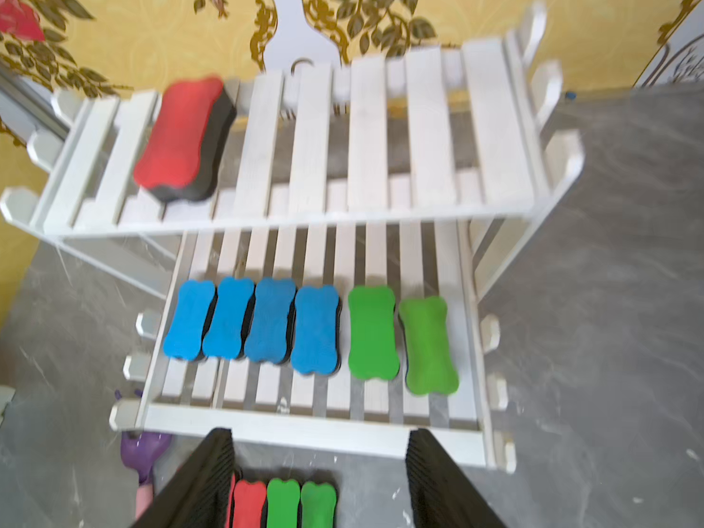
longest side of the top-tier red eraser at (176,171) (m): 0.073
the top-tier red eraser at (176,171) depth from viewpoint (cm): 16.6
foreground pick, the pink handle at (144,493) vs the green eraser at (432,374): green eraser
